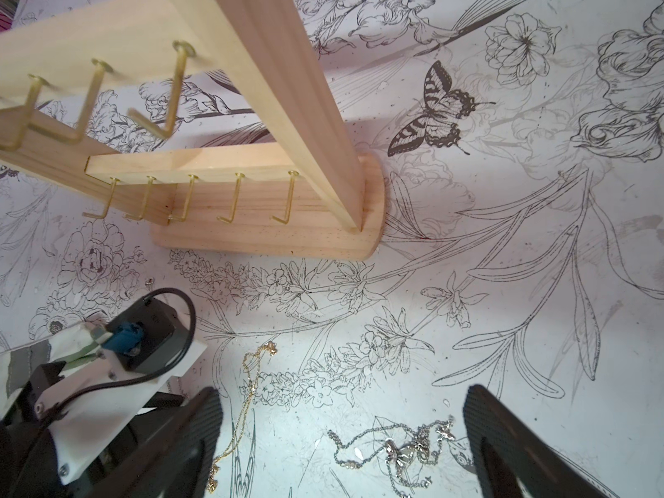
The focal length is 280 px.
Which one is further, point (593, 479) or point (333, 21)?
point (333, 21)

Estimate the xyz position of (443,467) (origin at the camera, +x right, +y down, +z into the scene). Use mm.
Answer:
(79, 142, 196)

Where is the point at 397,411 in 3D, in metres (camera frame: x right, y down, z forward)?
(0.050, 0.114, 0.211)

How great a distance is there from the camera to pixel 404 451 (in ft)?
0.674

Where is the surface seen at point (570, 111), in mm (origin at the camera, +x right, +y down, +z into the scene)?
(182, -98, 206)

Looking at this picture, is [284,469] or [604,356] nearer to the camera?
[604,356]

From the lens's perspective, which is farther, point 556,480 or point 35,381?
point 35,381

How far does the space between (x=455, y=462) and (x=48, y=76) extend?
30.0cm

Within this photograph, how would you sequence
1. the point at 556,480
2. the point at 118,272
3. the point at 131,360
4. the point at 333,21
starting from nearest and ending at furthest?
the point at 556,480
the point at 131,360
the point at 333,21
the point at 118,272

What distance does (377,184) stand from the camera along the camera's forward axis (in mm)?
233

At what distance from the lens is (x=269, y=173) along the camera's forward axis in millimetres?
183

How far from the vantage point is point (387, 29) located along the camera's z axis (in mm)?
269

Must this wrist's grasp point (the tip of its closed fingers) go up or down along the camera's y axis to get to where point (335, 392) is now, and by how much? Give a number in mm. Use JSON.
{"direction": "down", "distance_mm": 59}

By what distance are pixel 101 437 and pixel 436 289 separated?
0.757ft

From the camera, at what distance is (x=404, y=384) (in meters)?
0.213

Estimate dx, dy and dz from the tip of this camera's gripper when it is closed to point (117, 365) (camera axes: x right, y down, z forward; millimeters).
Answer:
(-123, 11, 64)

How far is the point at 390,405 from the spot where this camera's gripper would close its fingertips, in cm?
13.9

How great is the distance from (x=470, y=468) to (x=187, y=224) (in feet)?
1.021

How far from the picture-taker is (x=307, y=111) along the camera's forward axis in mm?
123

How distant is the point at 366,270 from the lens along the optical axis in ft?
0.776

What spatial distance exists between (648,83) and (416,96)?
0.163 metres

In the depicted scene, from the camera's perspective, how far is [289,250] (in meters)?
0.250

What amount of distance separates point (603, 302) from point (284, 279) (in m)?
0.239

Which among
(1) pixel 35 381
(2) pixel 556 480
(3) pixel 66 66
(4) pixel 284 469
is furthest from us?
(4) pixel 284 469

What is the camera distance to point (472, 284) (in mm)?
209

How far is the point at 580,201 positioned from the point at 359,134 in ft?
0.590

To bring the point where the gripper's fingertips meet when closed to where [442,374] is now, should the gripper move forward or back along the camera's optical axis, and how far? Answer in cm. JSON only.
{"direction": "forward", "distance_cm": 11.0}
